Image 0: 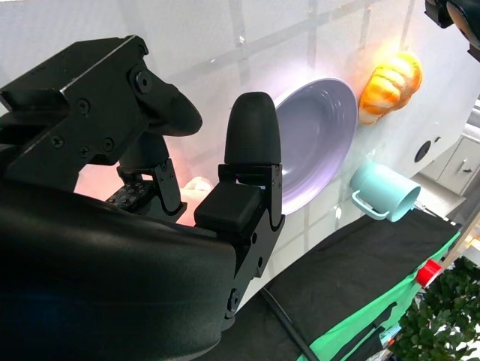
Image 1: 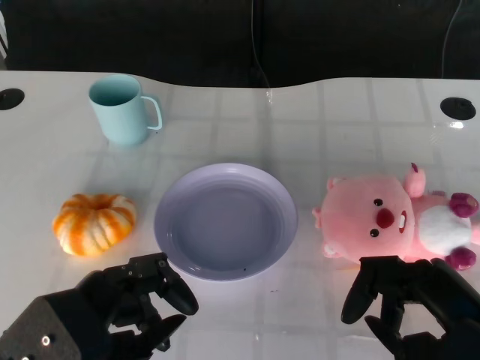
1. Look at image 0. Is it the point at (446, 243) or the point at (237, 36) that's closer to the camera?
point at (237, 36)
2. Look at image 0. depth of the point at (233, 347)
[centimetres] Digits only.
80
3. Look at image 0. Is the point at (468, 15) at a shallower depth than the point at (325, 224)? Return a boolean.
True
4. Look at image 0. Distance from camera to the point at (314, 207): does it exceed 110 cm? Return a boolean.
False
